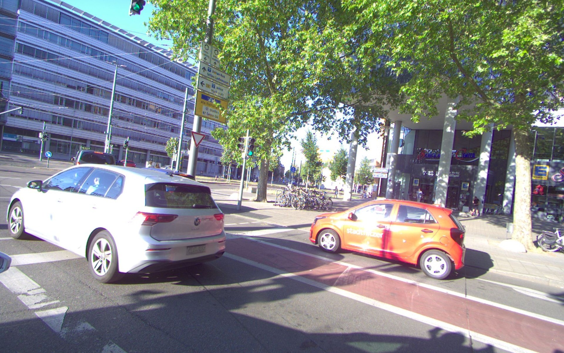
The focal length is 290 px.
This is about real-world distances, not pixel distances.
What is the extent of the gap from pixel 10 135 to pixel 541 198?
77.9 m

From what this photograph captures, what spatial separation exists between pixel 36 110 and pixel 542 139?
74.3m

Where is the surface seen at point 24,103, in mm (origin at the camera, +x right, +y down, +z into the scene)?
(-41826, -12504, 46874)

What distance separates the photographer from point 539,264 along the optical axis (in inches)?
333

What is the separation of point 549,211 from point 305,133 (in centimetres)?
2799

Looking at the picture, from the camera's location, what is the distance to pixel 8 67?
46.9m

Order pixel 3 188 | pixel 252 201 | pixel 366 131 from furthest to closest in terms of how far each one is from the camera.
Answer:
1. pixel 366 131
2. pixel 252 201
3. pixel 3 188

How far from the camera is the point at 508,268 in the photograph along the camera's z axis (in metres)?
7.64

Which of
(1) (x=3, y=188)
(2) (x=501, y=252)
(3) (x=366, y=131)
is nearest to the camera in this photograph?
(2) (x=501, y=252)

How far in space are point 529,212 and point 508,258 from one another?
372 cm

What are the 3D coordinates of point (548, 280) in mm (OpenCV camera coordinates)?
(6280, 2178, 6855)

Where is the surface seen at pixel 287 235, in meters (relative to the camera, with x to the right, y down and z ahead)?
(0.13, 1.51, 8.93)

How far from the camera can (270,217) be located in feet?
39.6

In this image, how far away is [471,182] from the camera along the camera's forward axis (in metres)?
30.1

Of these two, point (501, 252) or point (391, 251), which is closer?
point (391, 251)

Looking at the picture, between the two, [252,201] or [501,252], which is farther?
[252,201]

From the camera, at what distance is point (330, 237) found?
7.17m

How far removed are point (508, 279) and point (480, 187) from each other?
80.3ft

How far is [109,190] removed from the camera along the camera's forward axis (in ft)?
14.8

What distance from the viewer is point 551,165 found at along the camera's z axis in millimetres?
30717

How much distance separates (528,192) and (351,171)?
19.5m

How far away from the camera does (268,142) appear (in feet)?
57.4

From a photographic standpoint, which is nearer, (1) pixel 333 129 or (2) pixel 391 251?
(2) pixel 391 251
